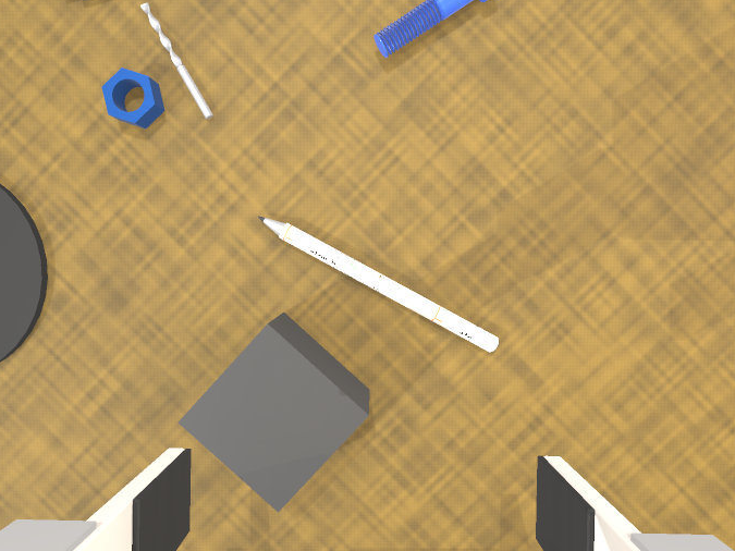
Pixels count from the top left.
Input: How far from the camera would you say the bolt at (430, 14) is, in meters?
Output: Depth: 0.199 meters.
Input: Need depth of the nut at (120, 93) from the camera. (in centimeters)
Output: 20.8 centimeters from the camera.
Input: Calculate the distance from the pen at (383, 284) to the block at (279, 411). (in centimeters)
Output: approx 6.4 centimeters
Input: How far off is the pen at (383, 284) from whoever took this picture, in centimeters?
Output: Maybe 20.8 centimeters.
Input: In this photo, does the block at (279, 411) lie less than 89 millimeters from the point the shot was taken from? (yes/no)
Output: no
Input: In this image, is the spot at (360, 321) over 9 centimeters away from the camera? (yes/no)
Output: yes
